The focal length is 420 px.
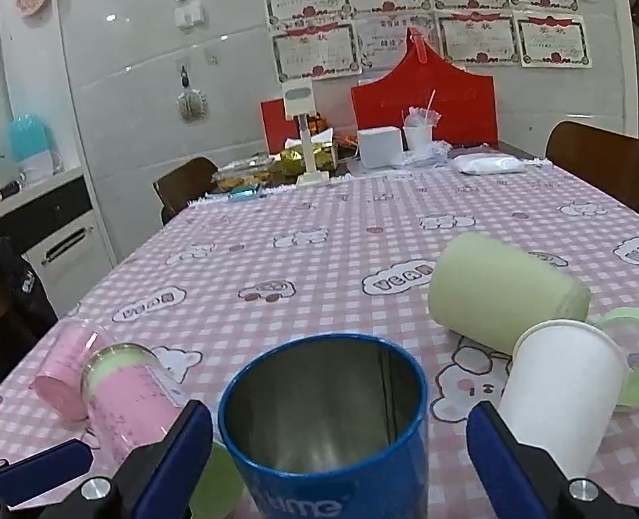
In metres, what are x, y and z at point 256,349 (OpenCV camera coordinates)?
(-0.054, 0.077, 0.350)

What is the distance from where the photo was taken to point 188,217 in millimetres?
819

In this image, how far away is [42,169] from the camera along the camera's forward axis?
133.5 centimetres

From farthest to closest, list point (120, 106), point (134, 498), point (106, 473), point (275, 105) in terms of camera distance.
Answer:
point (120, 106) > point (275, 105) > point (106, 473) > point (134, 498)

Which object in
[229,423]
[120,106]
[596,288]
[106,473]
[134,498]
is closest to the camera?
[134,498]

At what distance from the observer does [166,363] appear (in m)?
0.351

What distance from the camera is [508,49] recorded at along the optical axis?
116.7 cm

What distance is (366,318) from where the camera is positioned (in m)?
0.370

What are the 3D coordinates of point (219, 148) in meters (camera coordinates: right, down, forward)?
(-0.351, -0.395, 1.409)

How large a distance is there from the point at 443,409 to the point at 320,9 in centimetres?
131.6

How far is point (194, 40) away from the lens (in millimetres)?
1257

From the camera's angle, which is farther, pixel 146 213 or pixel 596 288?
pixel 146 213

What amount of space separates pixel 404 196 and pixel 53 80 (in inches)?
58.35

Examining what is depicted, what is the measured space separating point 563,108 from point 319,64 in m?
0.852

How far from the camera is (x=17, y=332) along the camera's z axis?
0.923 m

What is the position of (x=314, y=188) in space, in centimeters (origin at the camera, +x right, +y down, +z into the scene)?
(-1.2, -14.6, 85.5)

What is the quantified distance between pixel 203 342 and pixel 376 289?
0.583ft

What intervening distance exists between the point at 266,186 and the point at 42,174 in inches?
41.05

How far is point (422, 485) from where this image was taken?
11.6cm

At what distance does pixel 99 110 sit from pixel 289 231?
4.011ft

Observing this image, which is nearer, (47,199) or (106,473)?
(106,473)

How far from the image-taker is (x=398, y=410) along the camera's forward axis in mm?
146

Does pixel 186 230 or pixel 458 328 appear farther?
pixel 186 230
